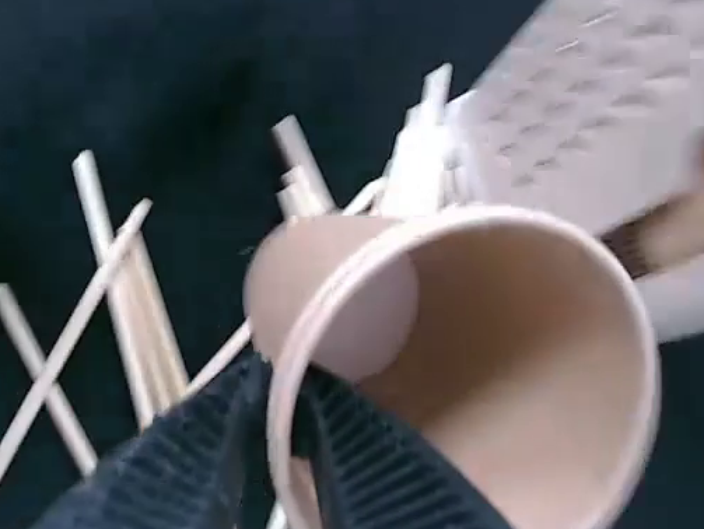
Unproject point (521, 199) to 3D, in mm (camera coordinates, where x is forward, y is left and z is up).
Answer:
(269, -72, 27)

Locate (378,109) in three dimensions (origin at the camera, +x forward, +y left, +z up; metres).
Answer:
(0.300, -0.012, 0.073)

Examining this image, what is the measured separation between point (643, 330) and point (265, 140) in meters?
0.187

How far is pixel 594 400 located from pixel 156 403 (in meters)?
0.160

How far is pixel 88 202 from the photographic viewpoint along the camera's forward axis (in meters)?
0.253

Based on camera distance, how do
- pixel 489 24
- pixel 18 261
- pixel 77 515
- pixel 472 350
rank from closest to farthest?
pixel 77 515 → pixel 472 350 → pixel 18 261 → pixel 489 24

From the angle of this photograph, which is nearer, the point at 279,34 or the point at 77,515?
the point at 77,515

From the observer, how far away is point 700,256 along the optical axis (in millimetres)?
204

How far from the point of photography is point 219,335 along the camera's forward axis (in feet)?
0.829

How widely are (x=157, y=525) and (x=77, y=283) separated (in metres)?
0.182

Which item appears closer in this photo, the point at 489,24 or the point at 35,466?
the point at 35,466

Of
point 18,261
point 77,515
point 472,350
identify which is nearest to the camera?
point 77,515

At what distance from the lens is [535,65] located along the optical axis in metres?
0.251

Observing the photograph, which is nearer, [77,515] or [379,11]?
[77,515]

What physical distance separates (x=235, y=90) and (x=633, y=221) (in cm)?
17.3

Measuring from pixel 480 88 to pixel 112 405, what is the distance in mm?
203

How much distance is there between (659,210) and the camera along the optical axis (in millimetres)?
217

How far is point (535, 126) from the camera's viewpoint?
25.5cm

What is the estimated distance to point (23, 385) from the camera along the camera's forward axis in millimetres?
231

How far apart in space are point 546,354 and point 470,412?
0.027m

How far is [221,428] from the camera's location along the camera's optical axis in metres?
0.106

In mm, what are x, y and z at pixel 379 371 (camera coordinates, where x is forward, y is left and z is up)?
(203, -9, -35)

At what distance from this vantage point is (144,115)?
0.270 metres
